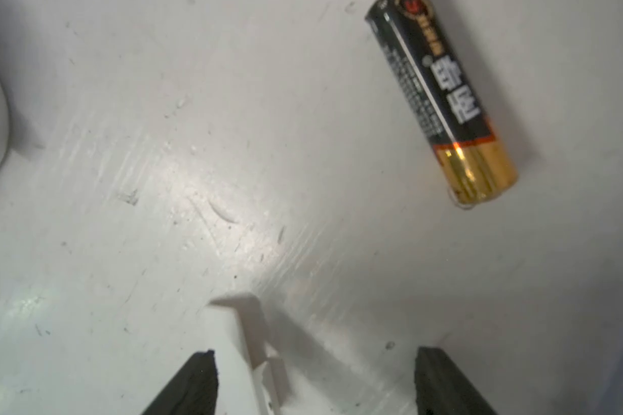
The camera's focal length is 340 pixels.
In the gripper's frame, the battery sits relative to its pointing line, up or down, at 0.066m up.
